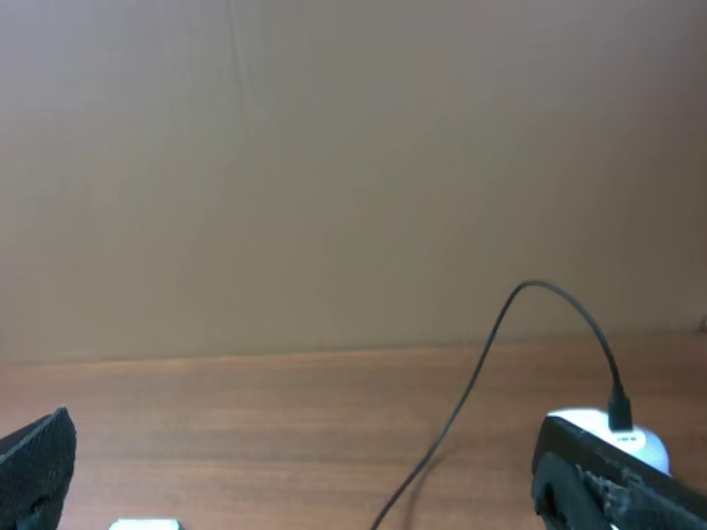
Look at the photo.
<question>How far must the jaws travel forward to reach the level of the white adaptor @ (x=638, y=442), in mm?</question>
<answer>178 millimetres from the fingertips.</answer>
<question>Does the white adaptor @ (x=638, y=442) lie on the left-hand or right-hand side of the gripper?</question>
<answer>Should be right.</answer>
